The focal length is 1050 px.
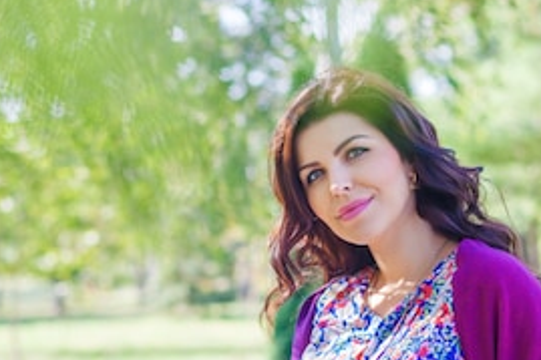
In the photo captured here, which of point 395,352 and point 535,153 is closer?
point 395,352

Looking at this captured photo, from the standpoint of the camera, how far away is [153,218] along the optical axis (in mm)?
1387

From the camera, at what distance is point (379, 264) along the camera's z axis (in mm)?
2381

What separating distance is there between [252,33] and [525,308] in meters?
2.85

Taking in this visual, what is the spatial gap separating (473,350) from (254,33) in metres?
2.72

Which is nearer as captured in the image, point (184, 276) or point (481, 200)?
point (184, 276)

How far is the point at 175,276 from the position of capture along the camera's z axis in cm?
184

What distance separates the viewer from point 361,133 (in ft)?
7.40

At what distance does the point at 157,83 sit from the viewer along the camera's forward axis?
1.01 meters

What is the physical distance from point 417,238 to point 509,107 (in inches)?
702

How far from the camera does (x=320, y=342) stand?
2.34 meters

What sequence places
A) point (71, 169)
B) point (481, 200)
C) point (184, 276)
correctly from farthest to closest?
point (71, 169) > point (481, 200) > point (184, 276)

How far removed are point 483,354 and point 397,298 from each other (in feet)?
1.16

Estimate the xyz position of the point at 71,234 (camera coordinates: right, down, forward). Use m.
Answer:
(-1.90, 0.52, 9.98)

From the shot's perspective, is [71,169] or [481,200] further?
[71,169]

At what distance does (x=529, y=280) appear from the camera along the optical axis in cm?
201

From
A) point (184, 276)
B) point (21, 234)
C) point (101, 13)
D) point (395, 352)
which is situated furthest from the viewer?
point (21, 234)

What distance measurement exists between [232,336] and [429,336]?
2102 centimetres

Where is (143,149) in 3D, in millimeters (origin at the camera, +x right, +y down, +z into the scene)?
(-128, -30, 1060)

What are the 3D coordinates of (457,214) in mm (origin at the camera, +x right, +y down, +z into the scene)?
(408, 75, 2312)

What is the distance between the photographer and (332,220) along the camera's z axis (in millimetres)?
2267

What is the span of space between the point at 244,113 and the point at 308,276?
346 centimetres

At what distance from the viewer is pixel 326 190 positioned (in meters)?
2.28
